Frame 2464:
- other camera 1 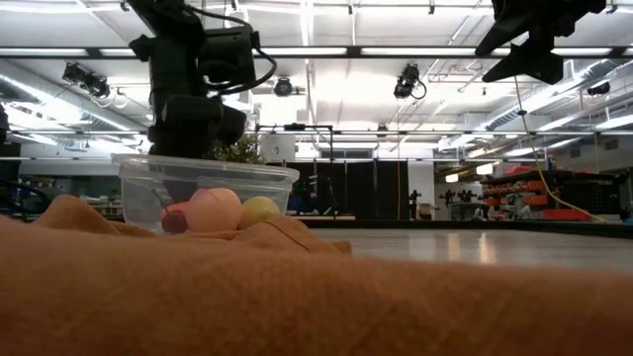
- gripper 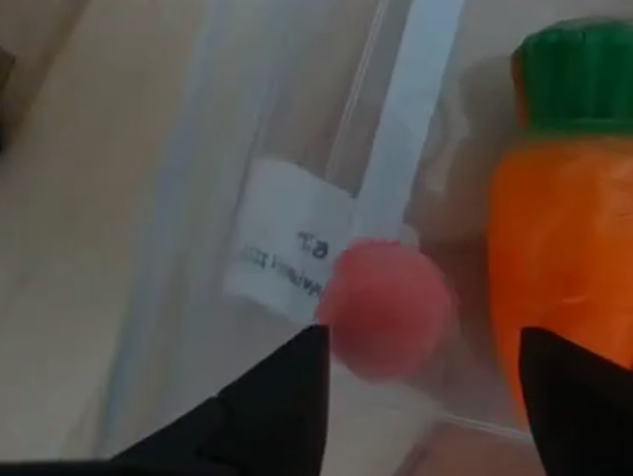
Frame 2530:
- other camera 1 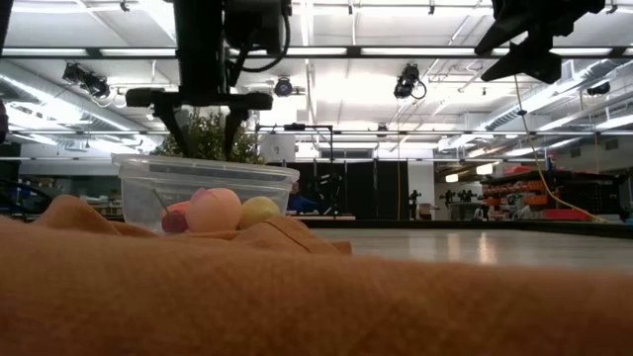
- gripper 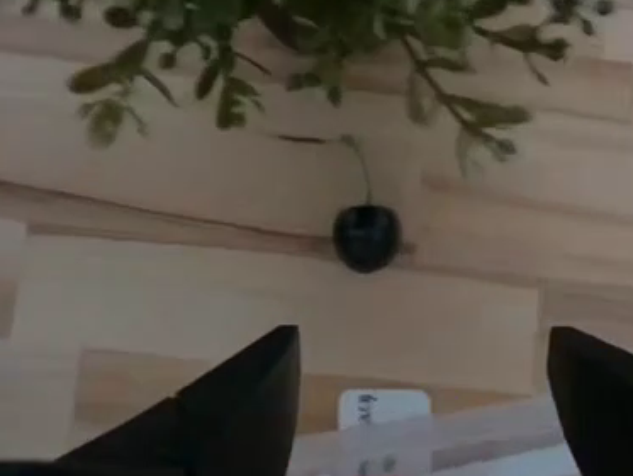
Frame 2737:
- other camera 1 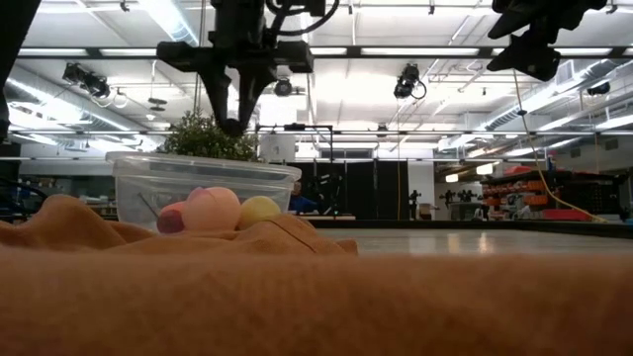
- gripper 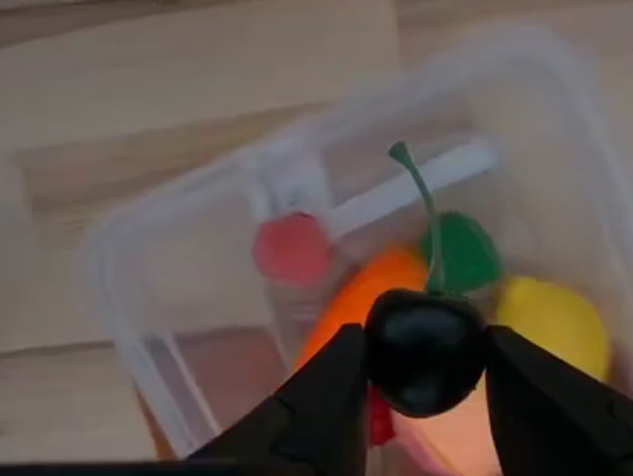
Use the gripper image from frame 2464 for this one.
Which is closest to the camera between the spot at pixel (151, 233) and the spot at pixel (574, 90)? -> the spot at pixel (574, 90)
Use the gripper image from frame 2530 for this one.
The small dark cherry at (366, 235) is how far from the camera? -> 201 millimeters
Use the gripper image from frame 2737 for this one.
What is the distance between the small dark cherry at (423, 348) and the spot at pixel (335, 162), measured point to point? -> 144 millimeters
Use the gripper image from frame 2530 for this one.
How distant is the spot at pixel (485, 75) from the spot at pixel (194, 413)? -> 195 millimeters
